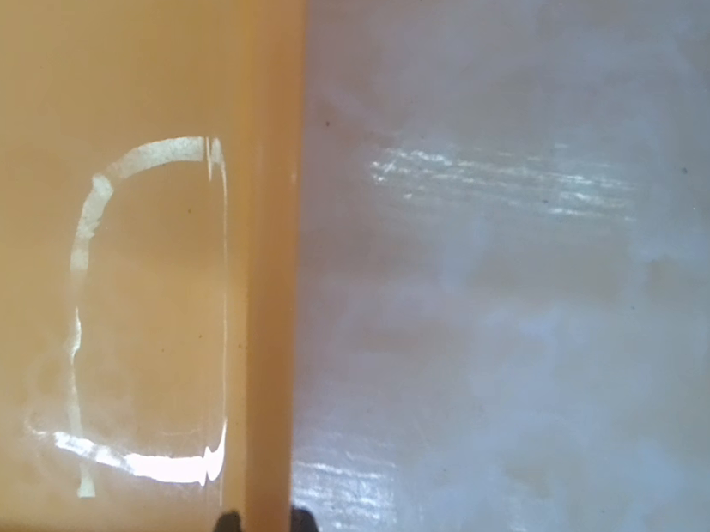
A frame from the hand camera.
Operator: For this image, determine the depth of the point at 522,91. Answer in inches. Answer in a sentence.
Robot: Relative to the camera, the point at 522,91 sits at a depth of 5.1 inches.
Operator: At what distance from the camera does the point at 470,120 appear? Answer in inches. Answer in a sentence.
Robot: Seen from the camera, the point at 470,120 lies at a depth of 5.1 inches.
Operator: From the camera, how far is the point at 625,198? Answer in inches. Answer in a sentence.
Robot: In this image, the depth of the point at 625,198 is roughly 5.3 inches.
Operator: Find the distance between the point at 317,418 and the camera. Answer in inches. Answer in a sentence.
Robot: The depth of the point at 317,418 is 5.7 inches.
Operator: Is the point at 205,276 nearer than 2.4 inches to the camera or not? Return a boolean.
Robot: false
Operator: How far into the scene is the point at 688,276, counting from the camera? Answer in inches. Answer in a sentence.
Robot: From the viewpoint of this photo, the point at 688,276 is 5.6 inches away.
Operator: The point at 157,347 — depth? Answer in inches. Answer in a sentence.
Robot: Seen from the camera, the point at 157,347 lies at a depth of 5.4 inches.
